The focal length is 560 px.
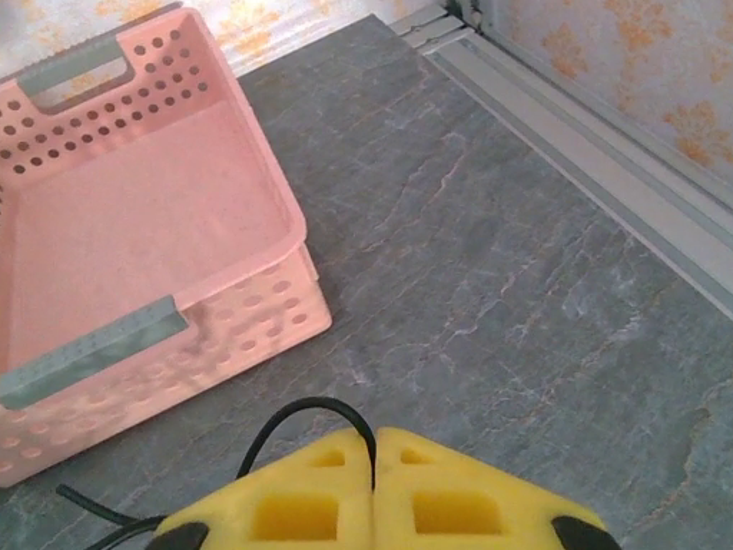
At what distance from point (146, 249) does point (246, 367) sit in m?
0.13

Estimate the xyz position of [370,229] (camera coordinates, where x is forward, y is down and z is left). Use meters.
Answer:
(0.350, -0.029, -0.002)

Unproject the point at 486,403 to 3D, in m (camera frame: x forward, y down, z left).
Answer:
(0.268, 0.060, -0.057)

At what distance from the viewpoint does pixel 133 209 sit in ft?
1.35

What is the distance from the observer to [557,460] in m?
0.24

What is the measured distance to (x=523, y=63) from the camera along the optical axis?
18.06 inches

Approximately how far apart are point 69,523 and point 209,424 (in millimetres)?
80

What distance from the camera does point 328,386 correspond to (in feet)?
0.96

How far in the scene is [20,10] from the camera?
0.40 m

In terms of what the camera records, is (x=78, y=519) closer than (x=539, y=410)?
No

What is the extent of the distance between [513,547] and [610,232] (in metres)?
0.28

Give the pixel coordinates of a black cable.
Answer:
[312, 403]

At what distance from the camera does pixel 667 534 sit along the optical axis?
0.22 meters

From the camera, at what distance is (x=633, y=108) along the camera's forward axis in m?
0.41

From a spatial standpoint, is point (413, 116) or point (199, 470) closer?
point (199, 470)

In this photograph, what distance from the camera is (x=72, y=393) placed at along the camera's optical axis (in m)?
0.25

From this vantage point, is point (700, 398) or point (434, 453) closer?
point (434, 453)

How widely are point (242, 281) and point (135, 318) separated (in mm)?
46
